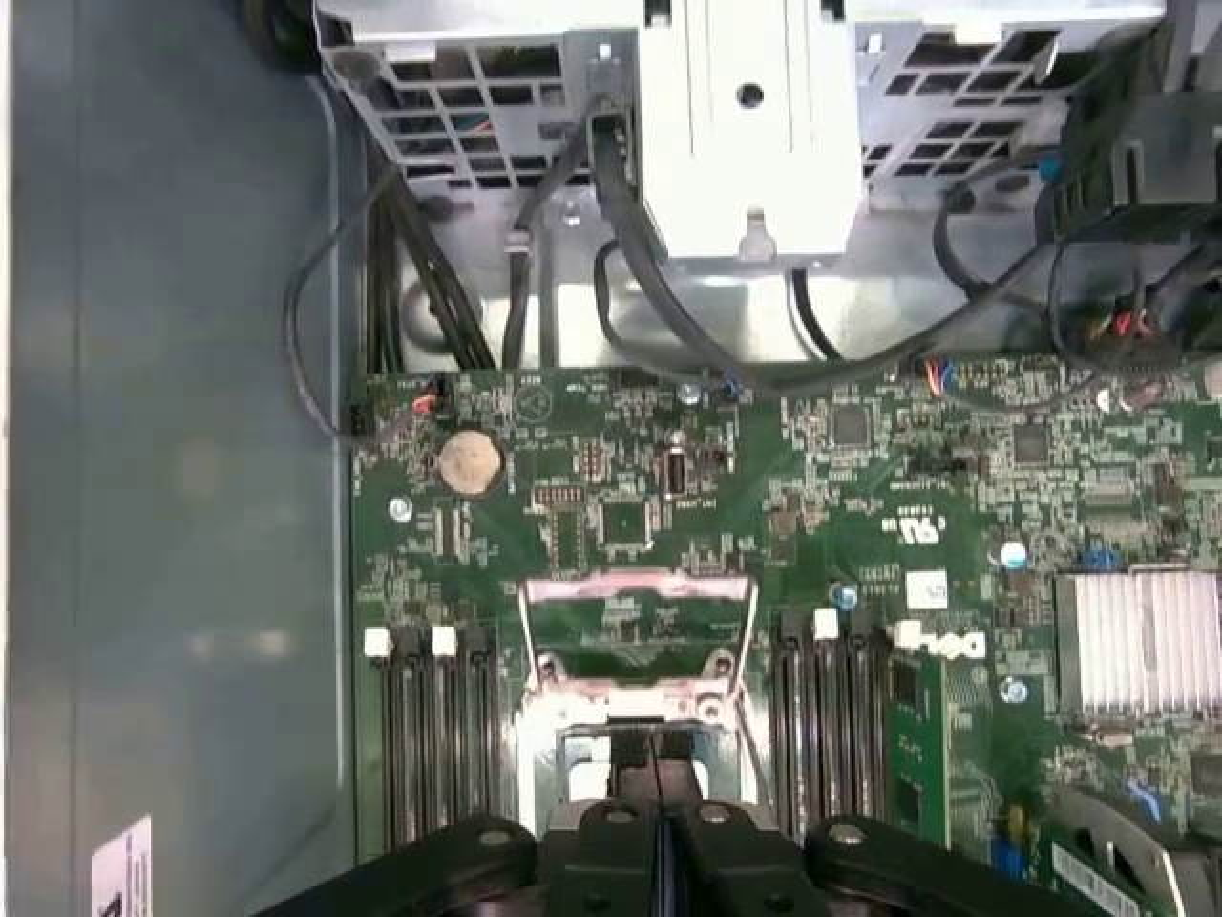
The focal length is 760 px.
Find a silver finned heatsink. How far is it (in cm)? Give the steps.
Location: (1138, 635)
Edge pixels: (1137, 572), (1142, 713)
Apparent span = √((1142 − 1137)² + (713 − 572)²) = 141 px
Actual span ≈ 4.3 cm
Depth = focal length × actual span ÷ apparent span = 760 × 4.3 ÷ 141 = 23.2 cm
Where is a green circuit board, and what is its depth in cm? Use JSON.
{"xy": [884, 491], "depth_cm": 24.3}
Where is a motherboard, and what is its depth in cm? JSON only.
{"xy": [919, 610], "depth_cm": 24.1}
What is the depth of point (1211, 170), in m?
0.170
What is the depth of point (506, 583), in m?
0.243
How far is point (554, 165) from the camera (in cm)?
23.5
